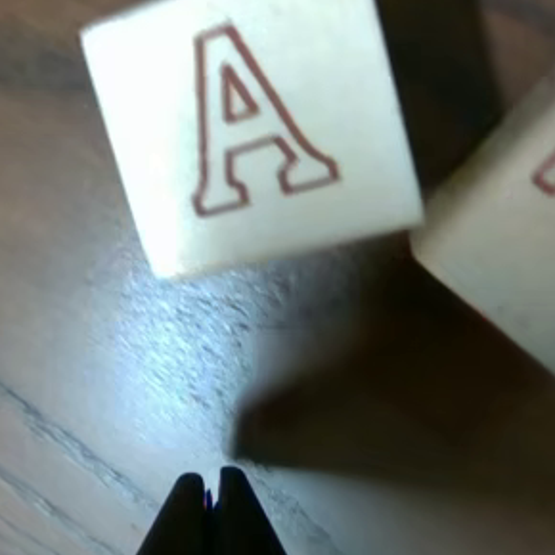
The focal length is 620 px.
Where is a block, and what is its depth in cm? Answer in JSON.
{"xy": [242, 79], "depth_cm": 6.3}
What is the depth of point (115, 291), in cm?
10.6
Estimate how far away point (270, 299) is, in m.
0.099
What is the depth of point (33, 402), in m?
0.116
